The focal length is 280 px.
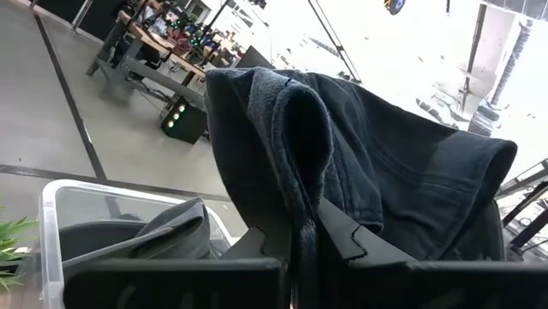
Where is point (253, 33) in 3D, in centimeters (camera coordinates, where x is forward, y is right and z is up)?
(488.3, -38.6, 216.9)

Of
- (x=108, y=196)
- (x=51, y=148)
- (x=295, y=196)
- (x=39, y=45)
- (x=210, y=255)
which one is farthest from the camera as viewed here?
(x=39, y=45)

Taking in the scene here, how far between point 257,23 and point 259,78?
17.246ft

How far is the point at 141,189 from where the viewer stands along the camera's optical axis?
2.31 meters

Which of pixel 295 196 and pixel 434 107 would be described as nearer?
pixel 295 196

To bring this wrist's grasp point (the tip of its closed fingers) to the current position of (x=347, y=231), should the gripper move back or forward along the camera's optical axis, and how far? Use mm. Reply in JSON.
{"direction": "back", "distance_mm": 38}

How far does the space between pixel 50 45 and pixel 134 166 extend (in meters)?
2.38

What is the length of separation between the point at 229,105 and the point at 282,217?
5.9 centimetres

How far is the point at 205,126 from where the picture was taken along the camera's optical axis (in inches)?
154.01

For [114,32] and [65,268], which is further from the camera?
[114,32]

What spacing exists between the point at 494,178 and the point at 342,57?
5.00m

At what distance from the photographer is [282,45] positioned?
4.96 meters

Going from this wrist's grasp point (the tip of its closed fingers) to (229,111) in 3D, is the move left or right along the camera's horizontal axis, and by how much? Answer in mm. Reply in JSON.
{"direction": "left", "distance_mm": 30}

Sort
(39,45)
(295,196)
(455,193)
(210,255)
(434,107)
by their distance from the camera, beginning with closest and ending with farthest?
1. (295,196)
2. (455,193)
3. (210,255)
4. (39,45)
5. (434,107)

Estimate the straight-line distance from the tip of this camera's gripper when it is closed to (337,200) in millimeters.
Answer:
51

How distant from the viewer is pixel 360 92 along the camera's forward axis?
0.20 meters

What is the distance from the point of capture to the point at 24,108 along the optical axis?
7.094 ft

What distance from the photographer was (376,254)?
6.0cm

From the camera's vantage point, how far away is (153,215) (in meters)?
0.40

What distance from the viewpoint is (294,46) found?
16.205 ft

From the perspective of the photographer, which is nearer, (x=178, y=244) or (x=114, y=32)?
(x=178, y=244)

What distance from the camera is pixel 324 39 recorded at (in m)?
4.78

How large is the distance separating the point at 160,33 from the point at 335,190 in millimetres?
3888

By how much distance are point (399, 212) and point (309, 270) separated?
0.428 feet

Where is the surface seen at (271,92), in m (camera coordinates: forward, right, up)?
(0.094, -0.002, 0.022)

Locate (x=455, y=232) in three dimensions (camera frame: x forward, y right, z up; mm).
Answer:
(178, 116, -48)

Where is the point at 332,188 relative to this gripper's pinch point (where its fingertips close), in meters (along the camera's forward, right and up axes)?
(0.044, 0.021, 0.002)
